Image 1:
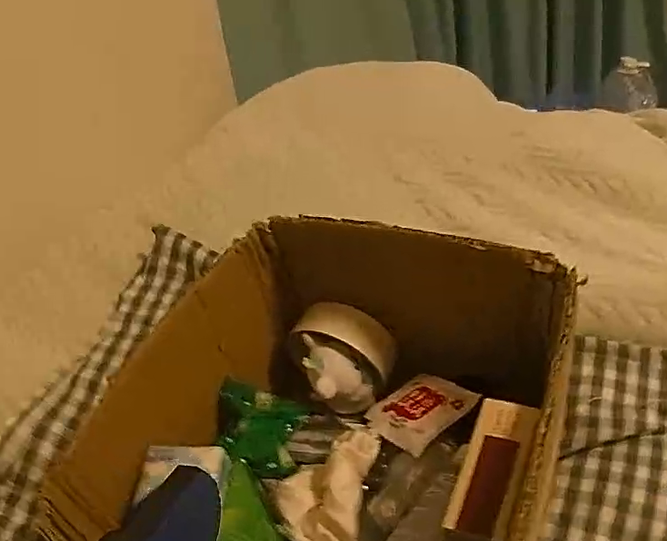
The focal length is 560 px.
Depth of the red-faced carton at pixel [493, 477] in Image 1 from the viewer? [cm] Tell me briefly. Roughly 23.3 cm from the viewpoint.
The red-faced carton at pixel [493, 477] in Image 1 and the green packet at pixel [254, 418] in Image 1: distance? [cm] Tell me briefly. Straight line: 17.5 cm.
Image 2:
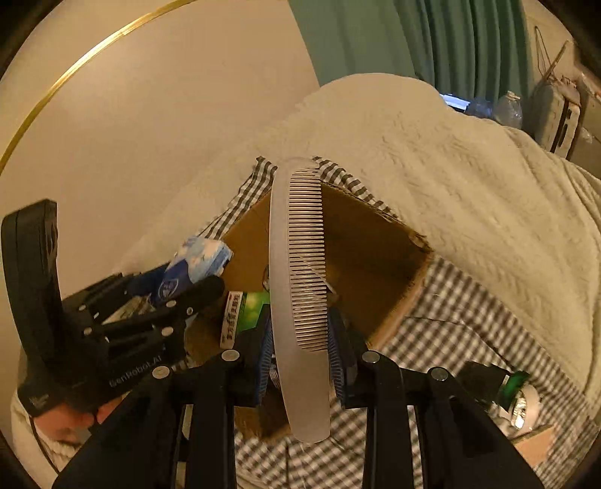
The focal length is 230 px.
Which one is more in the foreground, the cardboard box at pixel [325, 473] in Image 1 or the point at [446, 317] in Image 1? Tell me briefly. The nearer one is the cardboard box at pixel [325, 473] in Image 1.
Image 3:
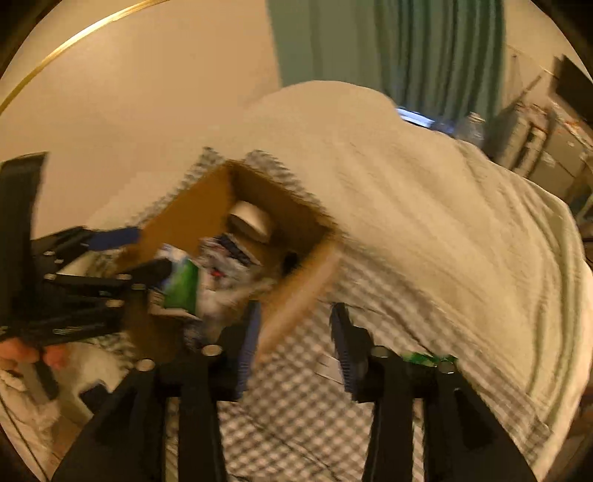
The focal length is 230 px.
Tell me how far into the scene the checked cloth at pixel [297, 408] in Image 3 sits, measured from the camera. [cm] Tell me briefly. It's roughly 24.2 cm from the lens.
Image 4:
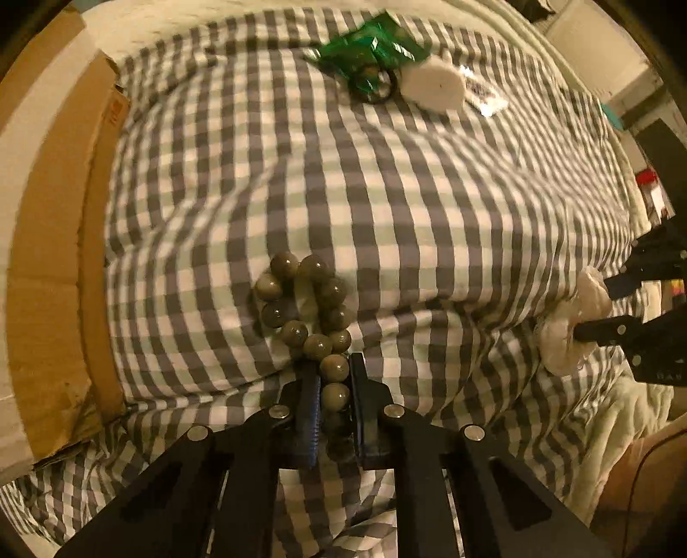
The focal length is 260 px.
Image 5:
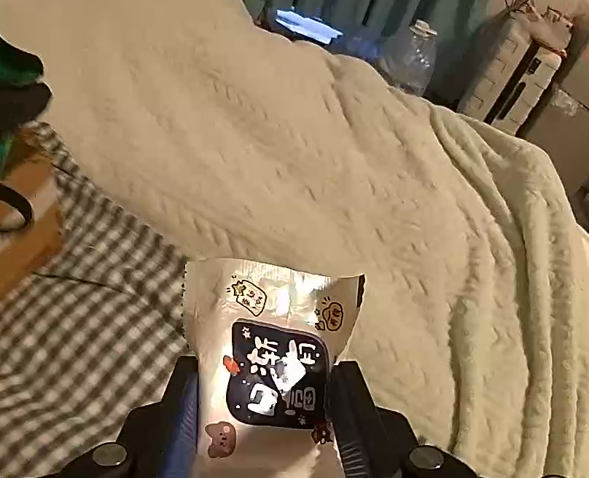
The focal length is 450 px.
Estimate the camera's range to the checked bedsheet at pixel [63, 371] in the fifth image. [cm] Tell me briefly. 34.8 cm or so.
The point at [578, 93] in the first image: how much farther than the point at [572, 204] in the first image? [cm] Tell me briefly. The point at [578, 93] in the first image is 153.0 cm farther back.
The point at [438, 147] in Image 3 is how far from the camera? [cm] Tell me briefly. Looks like 42.1 cm.
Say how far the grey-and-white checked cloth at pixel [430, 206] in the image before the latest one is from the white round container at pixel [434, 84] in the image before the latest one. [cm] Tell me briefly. 11.6 cm
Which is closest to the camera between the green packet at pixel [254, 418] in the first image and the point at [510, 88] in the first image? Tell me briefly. Closer: the green packet at pixel [254, 418] in the first image
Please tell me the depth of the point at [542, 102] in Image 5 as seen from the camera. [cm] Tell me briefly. Approximately 158.6 cm.
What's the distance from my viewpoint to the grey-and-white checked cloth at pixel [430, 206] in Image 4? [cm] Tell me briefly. Around 12.4 cm.
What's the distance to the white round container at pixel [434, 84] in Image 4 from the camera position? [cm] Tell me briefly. Roughly 14.2 cm from the viewpoint.
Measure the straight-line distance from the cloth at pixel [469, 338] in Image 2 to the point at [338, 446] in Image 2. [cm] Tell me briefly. Around 23.0 cm, point to point.
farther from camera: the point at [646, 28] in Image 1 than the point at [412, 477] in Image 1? Yes.
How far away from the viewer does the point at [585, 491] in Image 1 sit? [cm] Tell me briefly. I'd say 32.4 cm.
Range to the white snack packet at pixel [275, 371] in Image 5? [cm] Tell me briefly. 11.1 cm, roughly.
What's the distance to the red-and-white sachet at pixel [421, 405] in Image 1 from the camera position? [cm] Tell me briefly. I'd say 34.2 cm.
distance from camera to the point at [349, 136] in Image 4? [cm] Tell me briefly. Approximately 14.3 cm.
